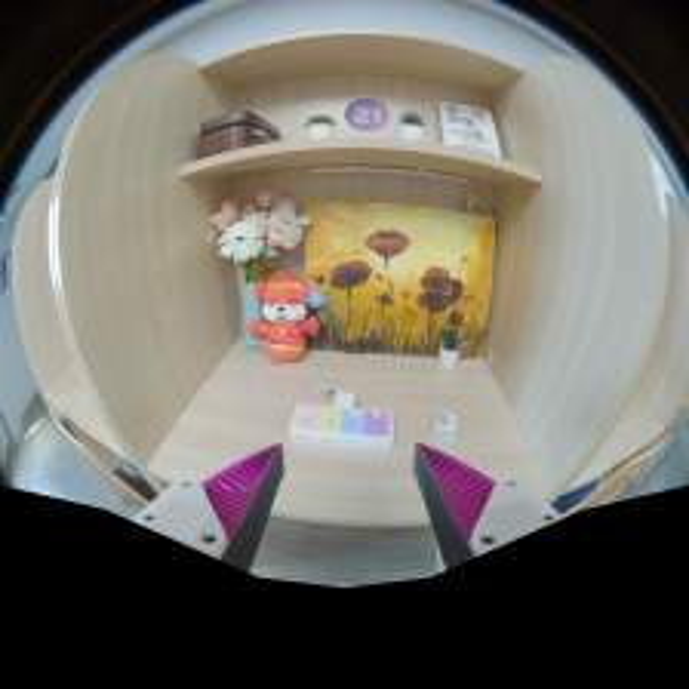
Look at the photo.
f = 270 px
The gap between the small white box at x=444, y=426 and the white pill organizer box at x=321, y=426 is 0.080 meters.
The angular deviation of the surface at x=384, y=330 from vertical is 10 degrees.
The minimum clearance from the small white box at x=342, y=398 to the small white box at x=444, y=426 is 0.157 meters.
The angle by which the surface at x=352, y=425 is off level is 3 degrees.
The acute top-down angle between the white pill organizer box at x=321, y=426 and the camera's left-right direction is 4 degrees.
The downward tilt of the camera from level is 30 degrees.
